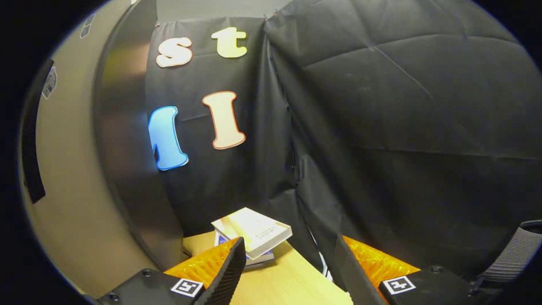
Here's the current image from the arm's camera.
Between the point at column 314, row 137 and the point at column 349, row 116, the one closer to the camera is the point at column 349, row 116.
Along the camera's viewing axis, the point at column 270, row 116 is 0.96 meters out.
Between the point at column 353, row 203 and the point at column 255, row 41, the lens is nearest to the point at column 353, row 203.
